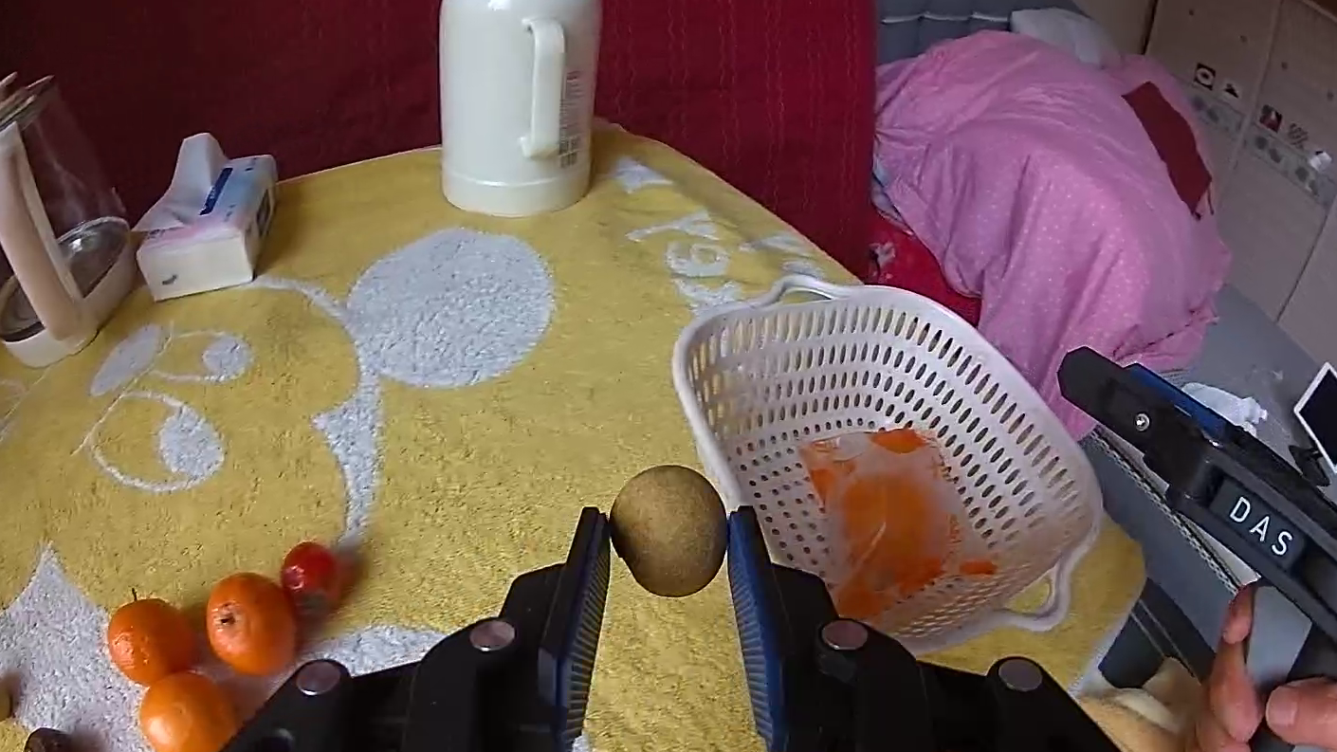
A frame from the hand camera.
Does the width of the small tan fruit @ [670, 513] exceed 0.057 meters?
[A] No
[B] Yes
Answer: A
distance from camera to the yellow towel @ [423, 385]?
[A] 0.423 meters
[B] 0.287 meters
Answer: B
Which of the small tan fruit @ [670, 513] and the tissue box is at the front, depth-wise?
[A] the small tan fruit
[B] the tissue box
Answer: A
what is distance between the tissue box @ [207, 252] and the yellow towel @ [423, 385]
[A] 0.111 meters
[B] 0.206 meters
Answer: B
